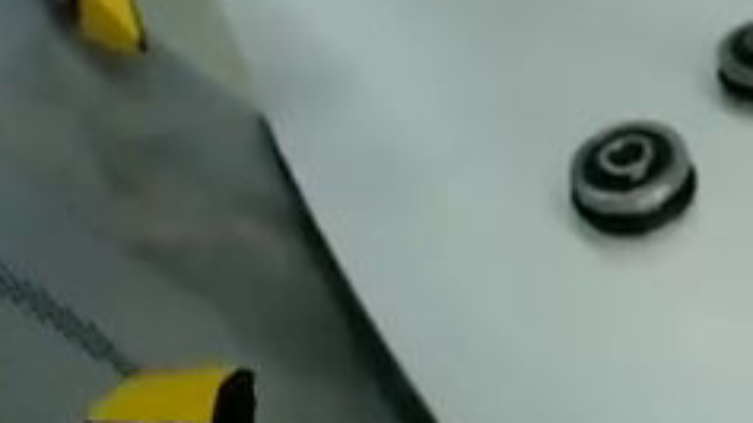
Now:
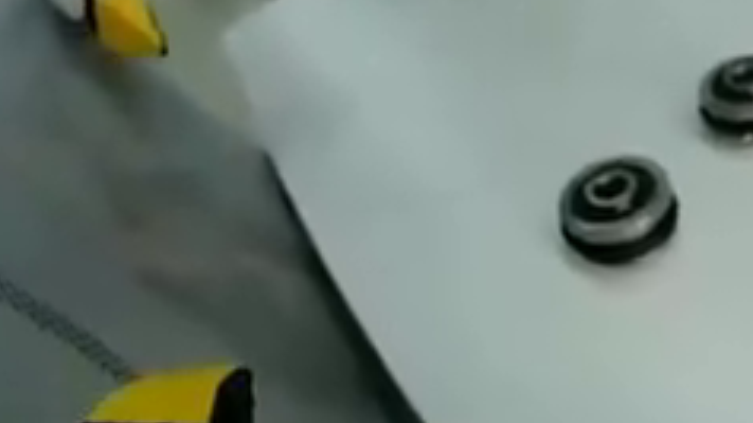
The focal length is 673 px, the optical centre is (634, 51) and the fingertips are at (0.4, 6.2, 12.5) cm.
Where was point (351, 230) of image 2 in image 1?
[349, 201]
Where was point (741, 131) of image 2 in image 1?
out of view
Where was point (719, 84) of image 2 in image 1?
[739, 47]
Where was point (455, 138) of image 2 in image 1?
[460, 103]
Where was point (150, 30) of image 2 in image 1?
[130, 22]
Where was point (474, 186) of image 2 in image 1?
[480, 153]
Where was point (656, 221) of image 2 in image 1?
[673, 191]
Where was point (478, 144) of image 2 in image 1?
[483, 109]
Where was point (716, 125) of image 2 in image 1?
[735, 91]
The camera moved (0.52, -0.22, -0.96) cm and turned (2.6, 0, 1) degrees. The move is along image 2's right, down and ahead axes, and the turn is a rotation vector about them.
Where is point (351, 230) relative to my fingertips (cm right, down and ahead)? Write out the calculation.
Match in image 1: (349, 201)
Lens distortion: too large to triangulate
Depth by eye: about 28.3 cm
Right of the camera: about -13.0 cm
Down from the camera: about 8.2 cm
Offset = (right, down, depth) - fingertips = (-13.0, 8.2, 28.3) - (0.4, 6.2, 12.5) = (-13.4, 2.0, 15.8) cm
Between the fingers? no
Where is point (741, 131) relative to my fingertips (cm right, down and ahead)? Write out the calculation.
Match in image 1: out of view, so can't triangulate
Depth by eye: about 26.9 cm
Right of the camera: about 4.4 cm
Down from the camera: about 3.3 cm
Offset = (right, down, depth) - fingertips = (4.4, 3.3, 26.9) - (0.4, 6.2, 12.5) = (4.0, -2.9, 14.4) cm
Between the fingers? no
